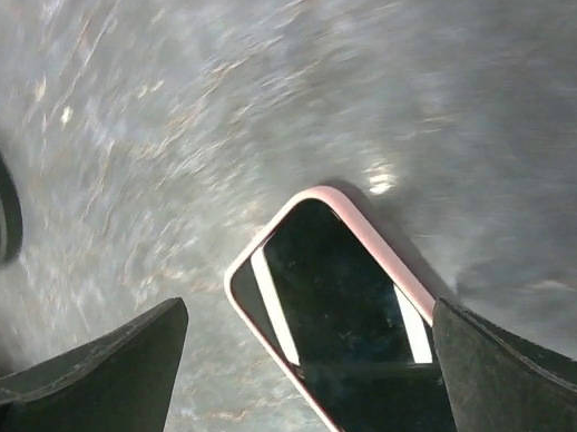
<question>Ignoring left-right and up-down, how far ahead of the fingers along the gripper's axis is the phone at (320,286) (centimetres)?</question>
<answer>Approx. 2.3cm.</answer>
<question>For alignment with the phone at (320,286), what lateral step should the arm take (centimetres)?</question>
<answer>About 0.4cm to the right, I think.</answer>
